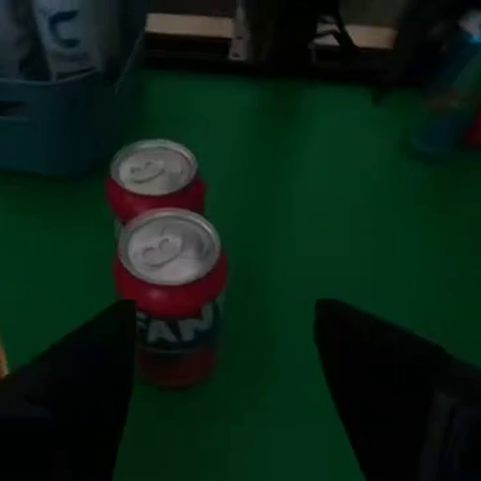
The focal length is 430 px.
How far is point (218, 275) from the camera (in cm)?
23.2
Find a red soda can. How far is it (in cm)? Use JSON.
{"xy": [171, 259], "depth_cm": 23.0}
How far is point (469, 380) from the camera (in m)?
0.064
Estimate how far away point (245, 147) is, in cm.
48.6
